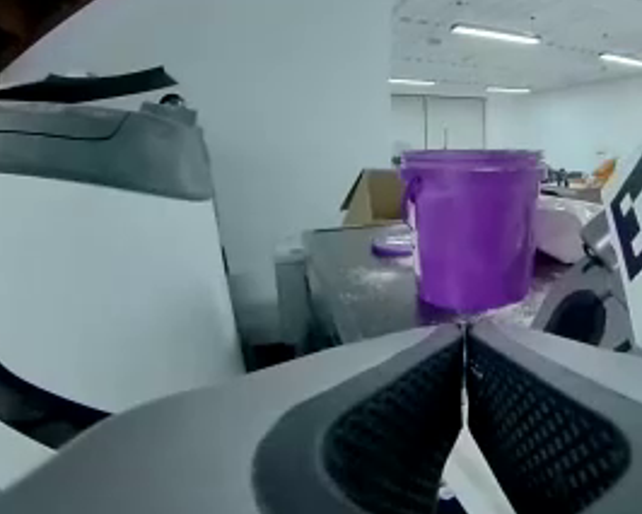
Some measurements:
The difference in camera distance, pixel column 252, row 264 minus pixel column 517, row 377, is 1.7 m.
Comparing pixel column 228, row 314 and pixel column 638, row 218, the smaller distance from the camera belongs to pixel column 638, row 218.
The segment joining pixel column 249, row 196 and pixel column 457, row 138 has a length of 4.4 m.
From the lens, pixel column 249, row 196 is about 1.7 m away.
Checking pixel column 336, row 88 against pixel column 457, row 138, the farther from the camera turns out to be pixel column 457, row 138.
